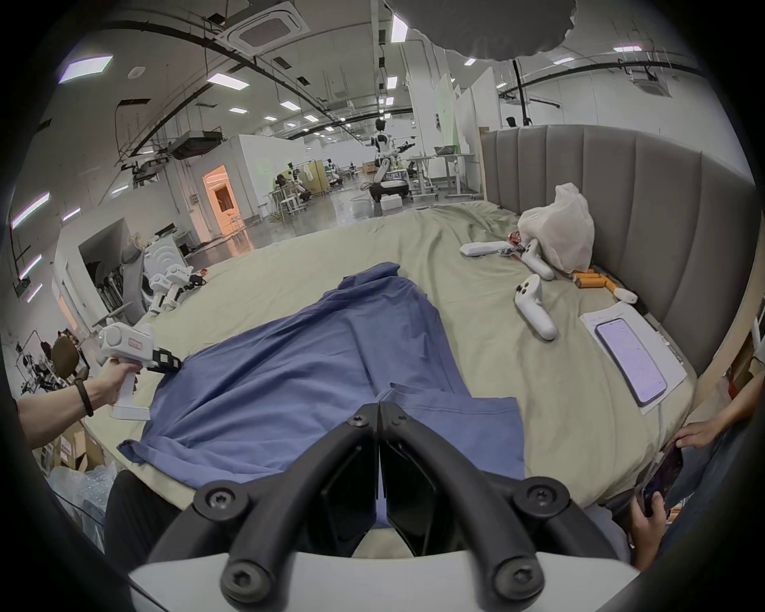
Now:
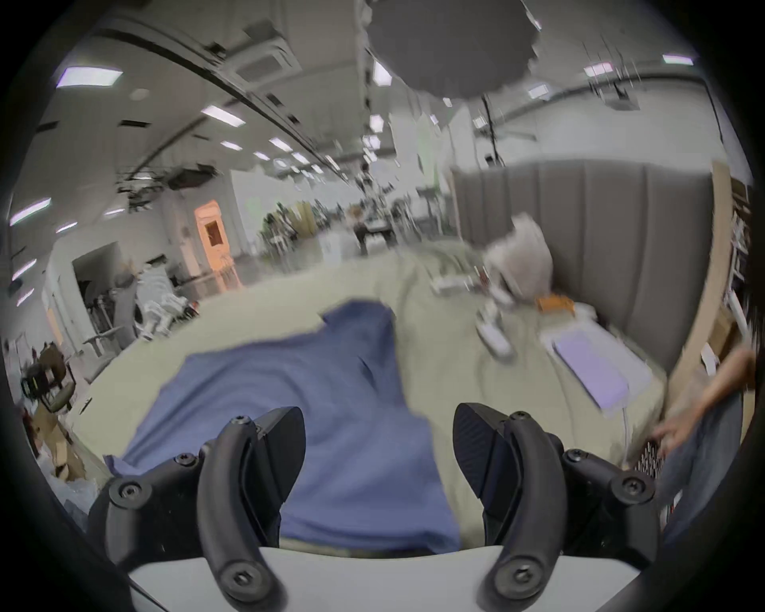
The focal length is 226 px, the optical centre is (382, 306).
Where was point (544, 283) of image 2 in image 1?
[585, 257]
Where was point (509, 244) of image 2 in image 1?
[550, 212]
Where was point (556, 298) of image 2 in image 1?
[596, 276]
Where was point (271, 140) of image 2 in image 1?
[280, 102]
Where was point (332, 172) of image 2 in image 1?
[344, 131]
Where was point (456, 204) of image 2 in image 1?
[482, 164]
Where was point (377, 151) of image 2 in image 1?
[392, 110]
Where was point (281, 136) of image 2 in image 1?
[291, 98]
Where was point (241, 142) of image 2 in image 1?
[248, 106]
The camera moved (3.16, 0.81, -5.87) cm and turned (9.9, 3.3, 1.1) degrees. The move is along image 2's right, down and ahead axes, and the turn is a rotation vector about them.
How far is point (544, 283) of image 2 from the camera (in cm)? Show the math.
In image 1: (585, 257)
Lens distortion: too large to triangulate
Depth by eye ≈ 46.1 cm
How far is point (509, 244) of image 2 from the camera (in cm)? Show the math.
In image 1: (550, 212)
Lens distortion: too large to triangulate
Depth by eye ≈ 49.4 cm
